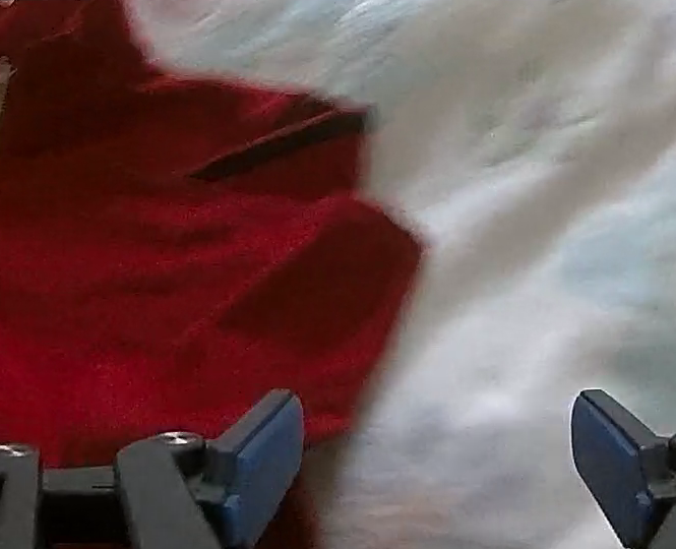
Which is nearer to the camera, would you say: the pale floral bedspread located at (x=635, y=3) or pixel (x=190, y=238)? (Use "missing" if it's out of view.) Pixel (x=190, y=238) is nearer the lens.
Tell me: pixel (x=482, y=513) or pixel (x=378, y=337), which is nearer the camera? Pixel (x=482, y=513), it seems.
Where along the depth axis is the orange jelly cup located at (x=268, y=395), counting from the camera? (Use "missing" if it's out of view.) missing
